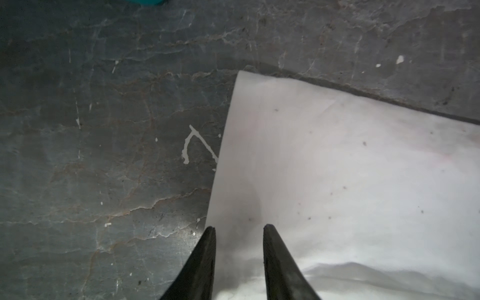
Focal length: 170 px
Q: Tell the distance of the fingers tips to the white cloth at pixel (359, 172).
Options: 5 centimetres | 9 centimetres | 17 centimetres
A: 9 centimetres
